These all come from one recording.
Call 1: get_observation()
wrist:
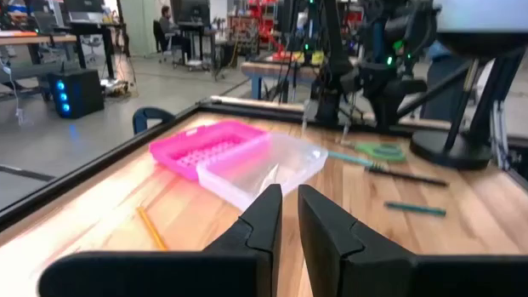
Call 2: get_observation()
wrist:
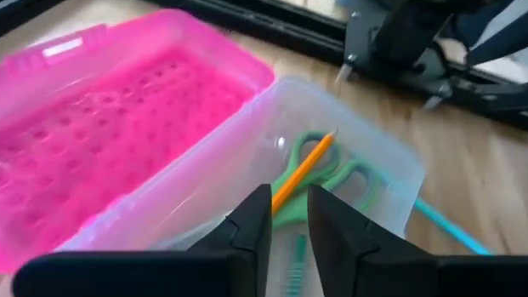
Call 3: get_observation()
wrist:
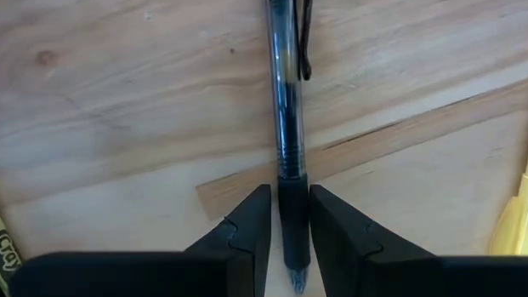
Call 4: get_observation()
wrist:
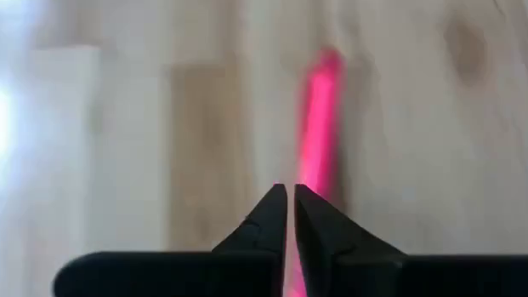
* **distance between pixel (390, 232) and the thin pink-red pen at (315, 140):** 0.05 metres
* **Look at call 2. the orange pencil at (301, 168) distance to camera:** 0.20 metres
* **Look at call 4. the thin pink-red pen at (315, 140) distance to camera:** 0.13 metres
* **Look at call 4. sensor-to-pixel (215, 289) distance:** 0.03 metres
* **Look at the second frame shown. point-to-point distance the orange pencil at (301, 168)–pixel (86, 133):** 0.16 metres
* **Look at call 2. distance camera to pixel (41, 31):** 0.26 metres
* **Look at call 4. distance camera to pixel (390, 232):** 0.12 metres
